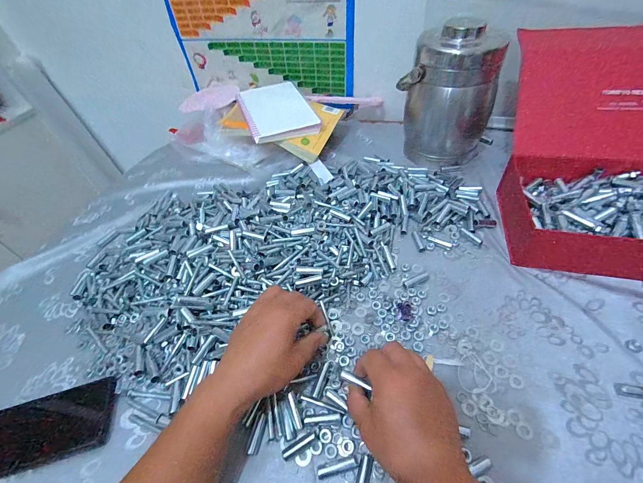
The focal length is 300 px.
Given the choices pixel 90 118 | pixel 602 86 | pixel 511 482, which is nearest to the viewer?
pixel 511 482

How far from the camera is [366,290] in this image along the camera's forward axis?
0.435 m

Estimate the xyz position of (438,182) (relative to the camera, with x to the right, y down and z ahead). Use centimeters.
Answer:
(22.5, -11.2, 57.3)

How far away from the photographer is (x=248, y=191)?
604 mm

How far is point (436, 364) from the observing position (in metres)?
0.359

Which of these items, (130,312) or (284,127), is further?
(284,127)

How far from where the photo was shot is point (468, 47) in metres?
0.495

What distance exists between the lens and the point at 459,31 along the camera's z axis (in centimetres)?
49.0

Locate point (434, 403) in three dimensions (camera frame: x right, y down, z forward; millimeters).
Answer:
(100, 143, 265)

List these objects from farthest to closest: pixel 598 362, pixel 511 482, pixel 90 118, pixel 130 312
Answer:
pixel 90 118
pixel 130 312
pixel 598 362
pixel 511 482

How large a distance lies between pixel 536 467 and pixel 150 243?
0.591m

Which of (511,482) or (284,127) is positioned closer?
(511,482)

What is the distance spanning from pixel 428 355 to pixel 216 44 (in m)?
0.867

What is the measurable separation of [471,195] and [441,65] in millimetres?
235

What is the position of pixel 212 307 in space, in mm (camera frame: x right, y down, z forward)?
(-152, 93, 416)

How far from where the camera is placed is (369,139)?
2.393 ft

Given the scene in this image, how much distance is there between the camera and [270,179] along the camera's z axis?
633 mm

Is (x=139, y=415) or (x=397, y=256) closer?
(x=139, y=415)

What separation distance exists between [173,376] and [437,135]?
23.95 inches

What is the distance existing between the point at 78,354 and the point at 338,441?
36.7 cm

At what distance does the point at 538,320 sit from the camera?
0.387 meters

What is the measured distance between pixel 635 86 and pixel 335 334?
611 mm

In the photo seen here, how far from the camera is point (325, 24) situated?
67.7 cm
